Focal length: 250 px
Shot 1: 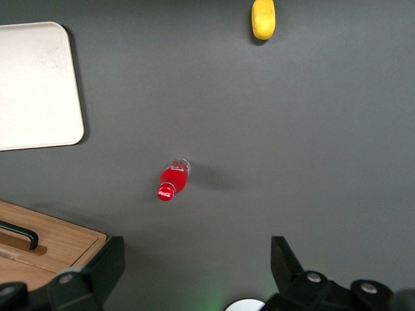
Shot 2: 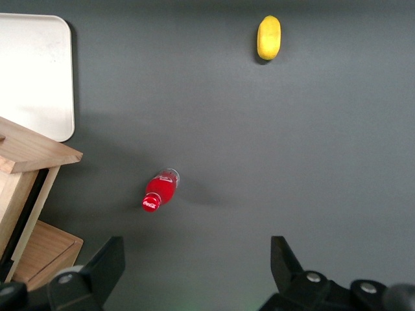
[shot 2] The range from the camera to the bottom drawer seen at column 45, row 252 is 20.4 inches.
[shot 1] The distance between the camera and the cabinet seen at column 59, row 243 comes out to 21.7 inches.
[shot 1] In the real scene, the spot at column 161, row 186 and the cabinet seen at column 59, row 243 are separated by 12.1 inches, point to point.
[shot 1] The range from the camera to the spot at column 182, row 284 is 26.1 inches.
